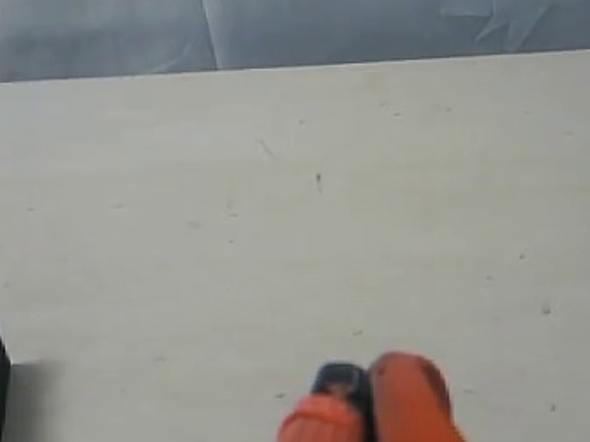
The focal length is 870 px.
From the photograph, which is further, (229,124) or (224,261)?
(229,124)

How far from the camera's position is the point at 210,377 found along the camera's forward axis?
0.397 m

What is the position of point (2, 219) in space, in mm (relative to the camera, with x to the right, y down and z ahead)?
(-174, -2, 543)

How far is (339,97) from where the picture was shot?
0.630 meters

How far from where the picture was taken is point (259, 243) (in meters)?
0.483

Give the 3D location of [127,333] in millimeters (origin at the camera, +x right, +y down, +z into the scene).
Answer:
(-80, 54, 432)

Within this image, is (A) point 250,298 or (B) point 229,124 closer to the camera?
(A) point 250,298

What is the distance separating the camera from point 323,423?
0.097 meters

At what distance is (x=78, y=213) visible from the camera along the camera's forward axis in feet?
1.759

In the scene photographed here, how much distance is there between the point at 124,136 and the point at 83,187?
0.067 metres

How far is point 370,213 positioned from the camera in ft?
1.626

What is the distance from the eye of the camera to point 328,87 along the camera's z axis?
0.646 metres

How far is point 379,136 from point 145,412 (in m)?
0.262

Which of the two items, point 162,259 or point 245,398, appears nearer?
point 245,398

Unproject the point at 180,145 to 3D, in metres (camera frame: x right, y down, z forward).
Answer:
(-0.077, -0.052, 0.597)

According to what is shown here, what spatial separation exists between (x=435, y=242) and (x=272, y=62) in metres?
0.361

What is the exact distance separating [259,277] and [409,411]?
1.176 feet

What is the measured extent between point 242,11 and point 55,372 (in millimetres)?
425

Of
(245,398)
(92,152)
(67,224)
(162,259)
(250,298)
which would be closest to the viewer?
(245,398)

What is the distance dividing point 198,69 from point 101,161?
0.745 ft

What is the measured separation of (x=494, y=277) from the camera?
1.423 feet

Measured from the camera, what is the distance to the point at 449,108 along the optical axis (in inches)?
23.36

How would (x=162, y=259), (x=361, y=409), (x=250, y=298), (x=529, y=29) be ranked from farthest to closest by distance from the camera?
(x=529, y=29), (x=162, y=259), (x=250, y=298), (x=361, y=409)
